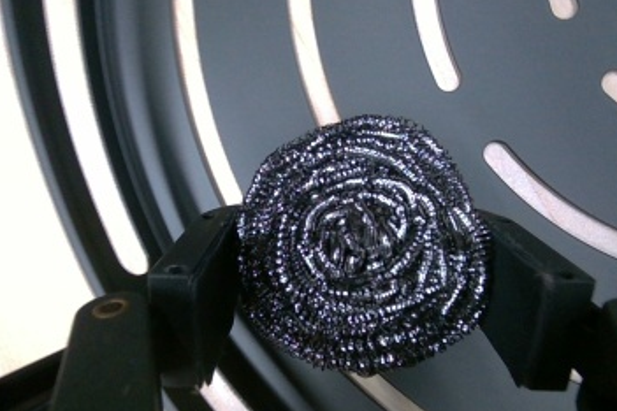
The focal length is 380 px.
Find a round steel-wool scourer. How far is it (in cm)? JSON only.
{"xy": [362, 232], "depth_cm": 7.0}
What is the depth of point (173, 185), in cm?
13.2
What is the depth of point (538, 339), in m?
0.067
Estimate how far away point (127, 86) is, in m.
0.133
